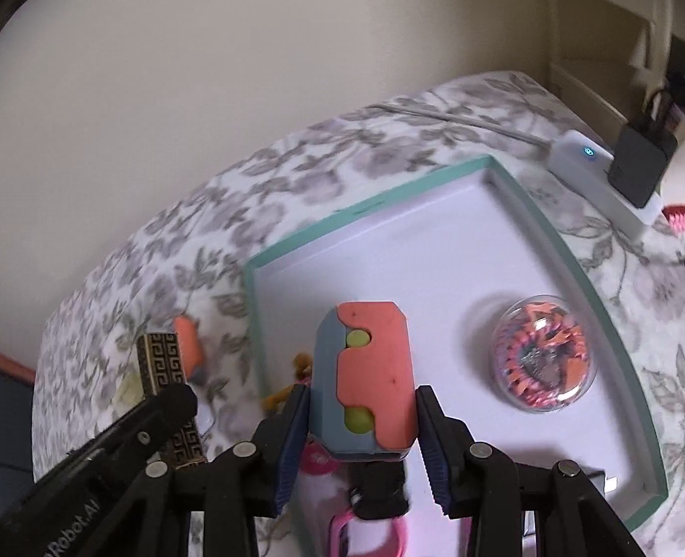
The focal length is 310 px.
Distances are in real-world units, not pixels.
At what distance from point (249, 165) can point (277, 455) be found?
0.390 meters

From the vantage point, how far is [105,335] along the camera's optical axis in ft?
1.188

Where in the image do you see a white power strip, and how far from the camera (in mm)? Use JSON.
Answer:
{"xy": [601, 177], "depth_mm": 173}

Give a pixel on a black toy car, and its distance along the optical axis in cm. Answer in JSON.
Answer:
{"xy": [381, 491], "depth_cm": 13.2}

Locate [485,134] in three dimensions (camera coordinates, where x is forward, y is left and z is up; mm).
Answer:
(267, -145, 154)

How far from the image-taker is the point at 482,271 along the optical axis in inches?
7.96

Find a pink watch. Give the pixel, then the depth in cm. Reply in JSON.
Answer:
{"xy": [368, 548], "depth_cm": 13.8}

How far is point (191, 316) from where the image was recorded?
0.292m

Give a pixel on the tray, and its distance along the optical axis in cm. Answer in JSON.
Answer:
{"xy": [452, 260], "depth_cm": 21.5}

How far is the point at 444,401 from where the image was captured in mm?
171

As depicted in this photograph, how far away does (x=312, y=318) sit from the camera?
234mm

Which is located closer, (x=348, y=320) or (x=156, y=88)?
(x=348, y=320)

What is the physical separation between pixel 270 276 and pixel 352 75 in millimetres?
291

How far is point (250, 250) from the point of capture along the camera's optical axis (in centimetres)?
30.0

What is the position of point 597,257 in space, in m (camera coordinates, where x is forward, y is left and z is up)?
(0.174, -0.194, 0.023)

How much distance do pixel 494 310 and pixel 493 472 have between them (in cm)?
14.5

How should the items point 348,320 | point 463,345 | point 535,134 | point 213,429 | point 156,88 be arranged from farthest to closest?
point 156,88 → point 535,134 → point 213,429 → point 463,345 → point 348,320

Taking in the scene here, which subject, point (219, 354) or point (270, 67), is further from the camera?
point (270, 67)

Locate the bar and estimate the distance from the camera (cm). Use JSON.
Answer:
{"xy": [168, 375], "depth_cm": 12.3}

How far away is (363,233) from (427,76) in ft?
0.939

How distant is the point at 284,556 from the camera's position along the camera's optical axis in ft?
0.497

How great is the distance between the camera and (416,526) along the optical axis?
5.38 inches
